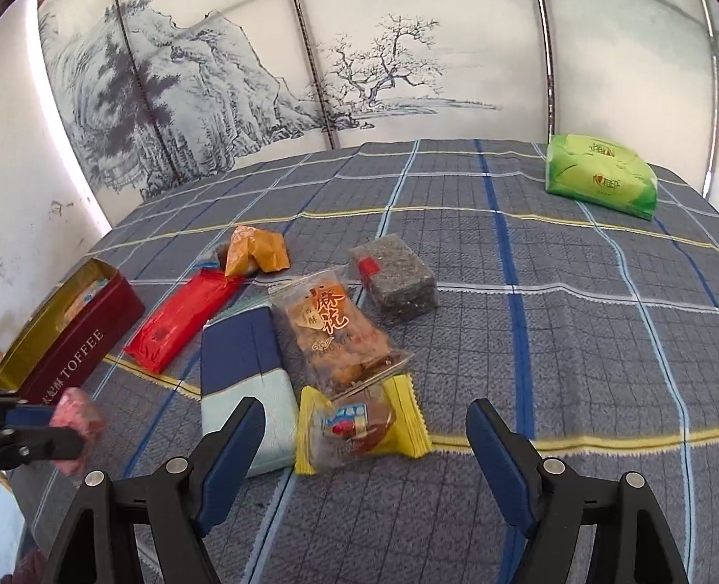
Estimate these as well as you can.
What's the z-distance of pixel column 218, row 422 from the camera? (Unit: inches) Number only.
5.5

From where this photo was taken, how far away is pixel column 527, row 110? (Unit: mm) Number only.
503

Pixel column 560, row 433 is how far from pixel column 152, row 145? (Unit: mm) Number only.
1081

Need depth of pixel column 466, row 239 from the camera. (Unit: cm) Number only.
24.8

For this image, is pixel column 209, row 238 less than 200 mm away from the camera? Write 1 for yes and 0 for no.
0

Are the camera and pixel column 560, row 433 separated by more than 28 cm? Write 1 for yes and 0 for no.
0

